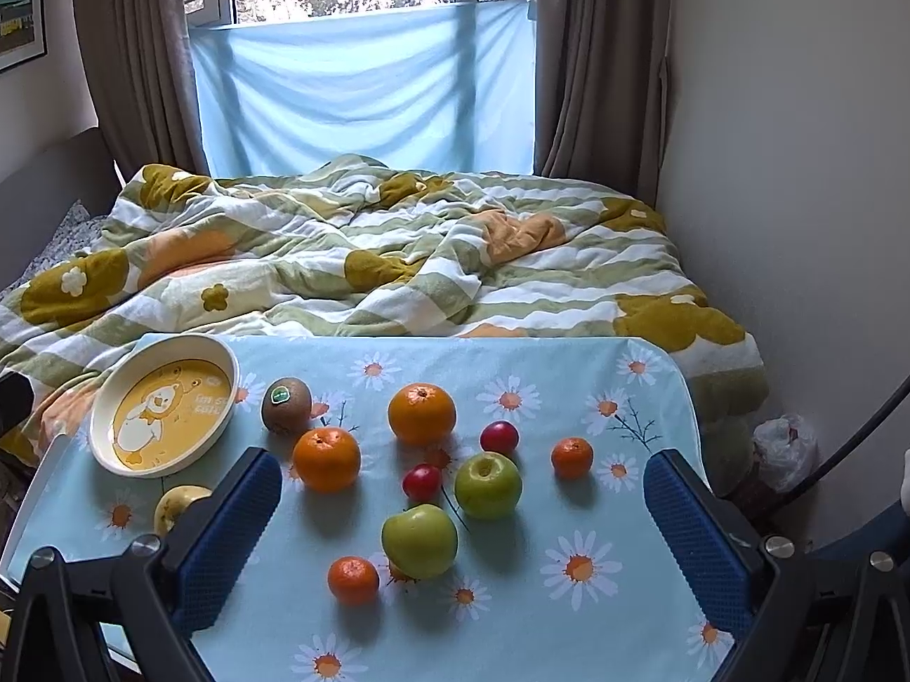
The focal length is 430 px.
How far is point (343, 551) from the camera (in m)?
0.299
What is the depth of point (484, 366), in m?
0.456
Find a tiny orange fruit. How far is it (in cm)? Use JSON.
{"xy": [351, 579], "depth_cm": 25.5}
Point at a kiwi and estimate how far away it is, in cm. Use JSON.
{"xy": [284, 411], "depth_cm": 36.6}
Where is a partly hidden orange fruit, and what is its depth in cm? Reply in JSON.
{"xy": [421, 411], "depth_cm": 35.4}
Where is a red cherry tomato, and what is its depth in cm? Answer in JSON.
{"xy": [499, 436], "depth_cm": 36.0}
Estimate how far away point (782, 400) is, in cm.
72.8
